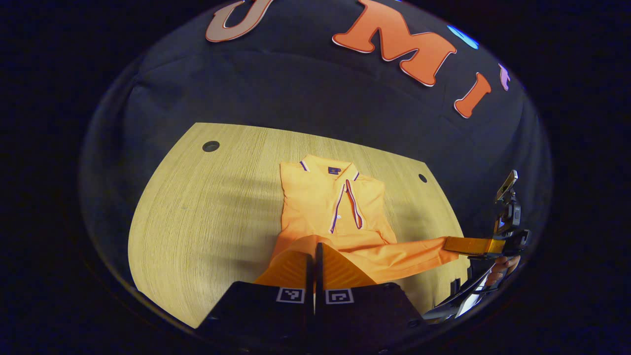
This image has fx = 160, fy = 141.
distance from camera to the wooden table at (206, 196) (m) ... 0.319
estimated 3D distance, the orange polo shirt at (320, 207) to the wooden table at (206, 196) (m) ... 0.286
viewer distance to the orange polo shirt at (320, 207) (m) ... 0.382
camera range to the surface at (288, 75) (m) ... 0.352
